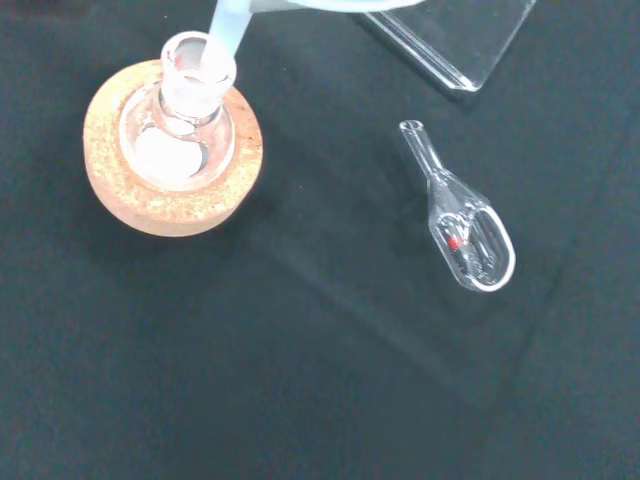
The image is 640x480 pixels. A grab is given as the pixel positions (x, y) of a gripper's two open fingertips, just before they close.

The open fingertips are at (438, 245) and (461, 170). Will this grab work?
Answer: No

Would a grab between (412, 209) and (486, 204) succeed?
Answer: Yes

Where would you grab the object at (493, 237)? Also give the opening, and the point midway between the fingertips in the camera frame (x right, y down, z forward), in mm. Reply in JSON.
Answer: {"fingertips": [[402, 223], [471, 171]], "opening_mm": 59, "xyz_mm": [66, -26, 350]}

